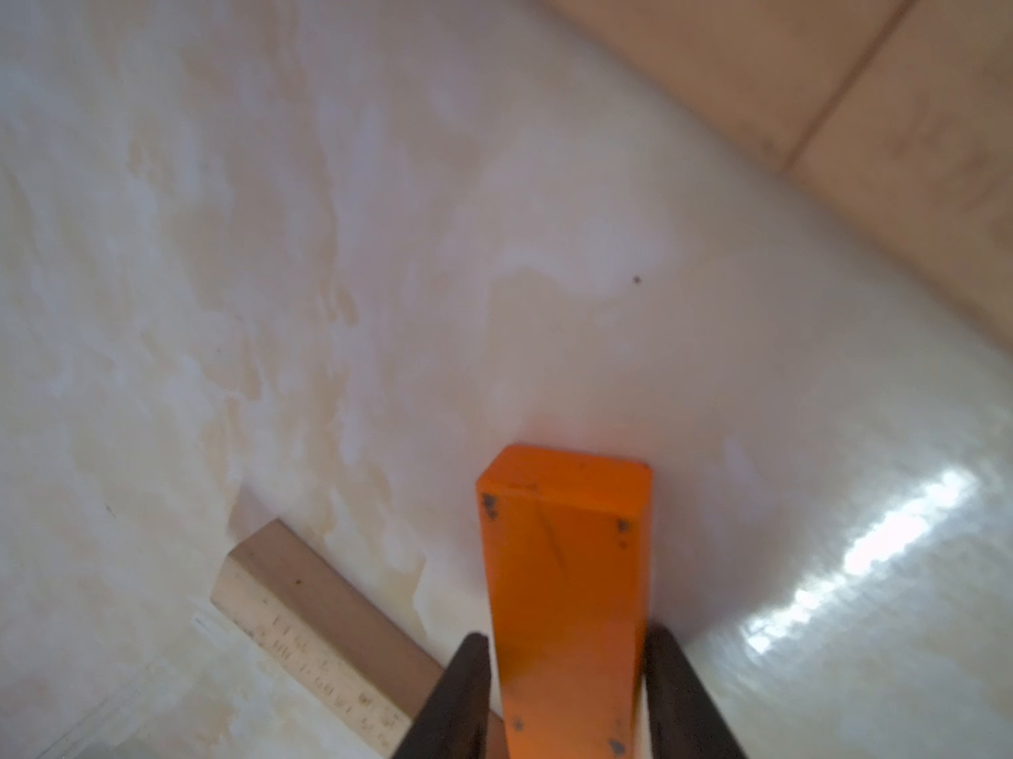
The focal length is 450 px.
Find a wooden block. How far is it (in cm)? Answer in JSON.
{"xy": [563, 505], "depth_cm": 7.2}
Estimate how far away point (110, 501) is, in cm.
15.1
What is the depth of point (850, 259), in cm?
6.1
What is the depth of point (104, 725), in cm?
24.4
